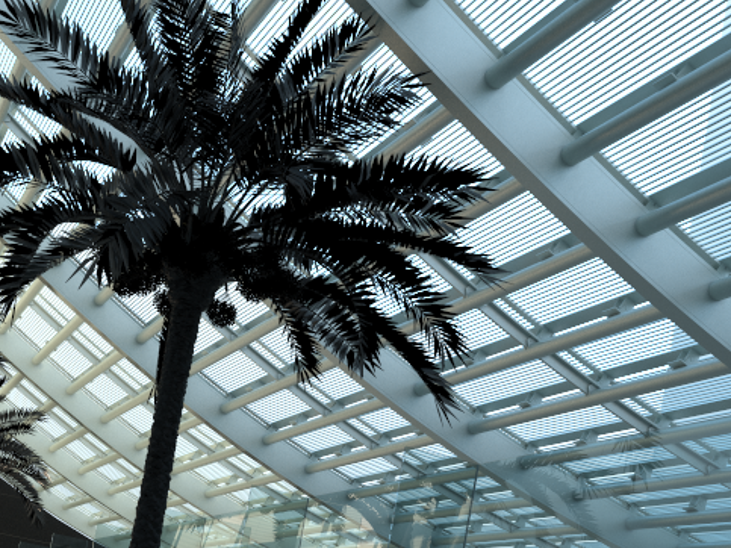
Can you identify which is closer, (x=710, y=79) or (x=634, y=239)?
(x=710, y=79)

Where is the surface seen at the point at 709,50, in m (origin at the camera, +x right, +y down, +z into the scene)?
(2.61, -1.63, 11.13)

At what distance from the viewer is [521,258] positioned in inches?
585

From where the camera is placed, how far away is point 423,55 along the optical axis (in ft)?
39.7

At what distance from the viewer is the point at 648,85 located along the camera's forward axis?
1179 centimetres

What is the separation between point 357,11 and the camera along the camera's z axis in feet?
39.9

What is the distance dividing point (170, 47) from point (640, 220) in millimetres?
4494

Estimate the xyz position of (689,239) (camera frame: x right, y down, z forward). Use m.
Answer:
(2.99, -0.26, 12.99)

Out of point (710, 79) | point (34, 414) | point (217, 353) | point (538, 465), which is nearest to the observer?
point (538, 465)

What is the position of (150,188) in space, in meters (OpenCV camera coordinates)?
(-1.56, -0.61, 9.90)

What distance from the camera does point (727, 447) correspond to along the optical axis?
6153 millimetres

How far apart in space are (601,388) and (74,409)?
617 inches

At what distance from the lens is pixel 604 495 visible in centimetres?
691

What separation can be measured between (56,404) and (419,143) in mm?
17043

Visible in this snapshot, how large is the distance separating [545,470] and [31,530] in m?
34.7

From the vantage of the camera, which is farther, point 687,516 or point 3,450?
point 3,450

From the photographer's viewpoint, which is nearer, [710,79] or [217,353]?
[710,79]

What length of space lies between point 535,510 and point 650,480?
40.8 inches

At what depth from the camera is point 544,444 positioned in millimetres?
18686

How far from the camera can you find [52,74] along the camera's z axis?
674 inches

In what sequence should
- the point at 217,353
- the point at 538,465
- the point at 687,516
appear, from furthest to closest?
the point at 217,353
the point at 538,465
the point at 687,516

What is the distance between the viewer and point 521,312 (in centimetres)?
1573

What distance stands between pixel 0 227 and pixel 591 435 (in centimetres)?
882
